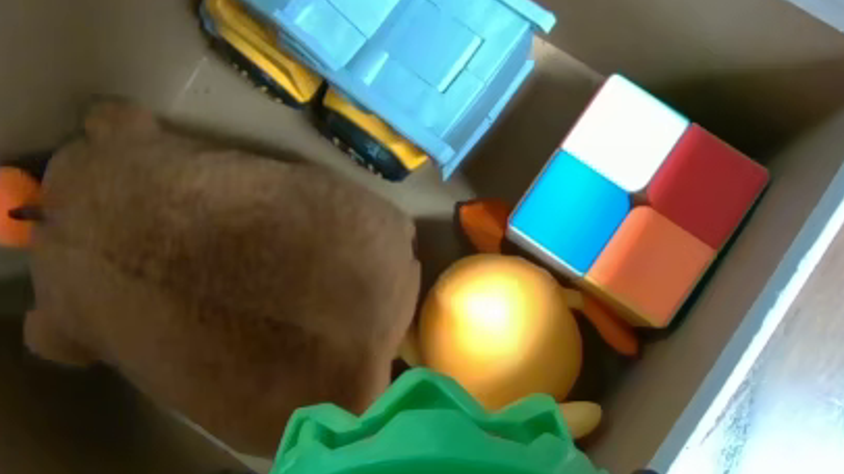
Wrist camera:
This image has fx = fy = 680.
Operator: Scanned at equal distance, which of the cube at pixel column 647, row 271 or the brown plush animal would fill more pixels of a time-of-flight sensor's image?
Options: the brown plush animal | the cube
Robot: the brown plush animal
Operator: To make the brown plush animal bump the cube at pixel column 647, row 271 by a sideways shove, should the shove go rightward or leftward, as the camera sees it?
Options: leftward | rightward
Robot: rightward
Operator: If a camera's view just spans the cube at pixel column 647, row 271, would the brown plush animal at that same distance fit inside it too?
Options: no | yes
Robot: no
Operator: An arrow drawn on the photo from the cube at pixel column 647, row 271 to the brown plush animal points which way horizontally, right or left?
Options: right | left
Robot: left
